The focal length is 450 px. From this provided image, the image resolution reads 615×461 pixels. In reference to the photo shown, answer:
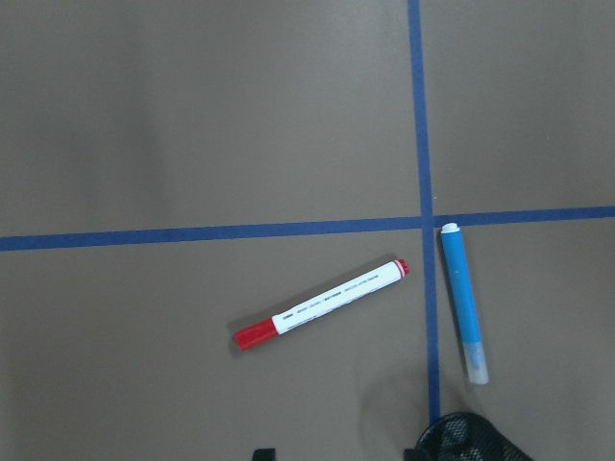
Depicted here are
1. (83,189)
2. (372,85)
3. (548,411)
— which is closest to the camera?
(83,189)

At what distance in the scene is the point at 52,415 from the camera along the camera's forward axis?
32.5cm

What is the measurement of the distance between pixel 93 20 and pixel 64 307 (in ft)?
0.686

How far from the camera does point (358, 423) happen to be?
1.185 ft

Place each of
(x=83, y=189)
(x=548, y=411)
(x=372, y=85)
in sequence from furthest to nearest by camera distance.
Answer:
1. (x=548, y=411)
2. (x=372, y=85)
3. (x=83, y=189)

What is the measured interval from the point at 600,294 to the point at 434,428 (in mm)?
189

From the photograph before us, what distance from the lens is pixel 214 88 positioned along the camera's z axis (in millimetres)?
335

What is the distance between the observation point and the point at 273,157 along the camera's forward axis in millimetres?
344

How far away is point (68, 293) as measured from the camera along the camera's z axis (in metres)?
0.324

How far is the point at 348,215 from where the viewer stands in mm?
355

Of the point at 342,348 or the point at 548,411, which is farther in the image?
the point at 548,411

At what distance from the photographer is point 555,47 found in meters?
0.378

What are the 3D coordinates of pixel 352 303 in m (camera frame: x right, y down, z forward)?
(0.036, 0.057, 0.358)

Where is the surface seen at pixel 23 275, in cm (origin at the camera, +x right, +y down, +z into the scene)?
(-20.4, 3.1, 31.9)

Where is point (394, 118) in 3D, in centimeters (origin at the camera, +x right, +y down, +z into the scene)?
(7.0, -9.1, 35.8)

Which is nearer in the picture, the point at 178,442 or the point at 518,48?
the point at 178,442

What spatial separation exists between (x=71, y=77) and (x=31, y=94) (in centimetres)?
3.0

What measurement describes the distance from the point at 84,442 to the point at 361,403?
0.697 ft

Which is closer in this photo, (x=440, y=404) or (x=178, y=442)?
(x=178, y=442)

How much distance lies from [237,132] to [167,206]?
0.252 feet

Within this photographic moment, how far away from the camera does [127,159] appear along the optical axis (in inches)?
12.89

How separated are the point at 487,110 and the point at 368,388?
0.249 meters

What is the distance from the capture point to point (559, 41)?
37.8 cm
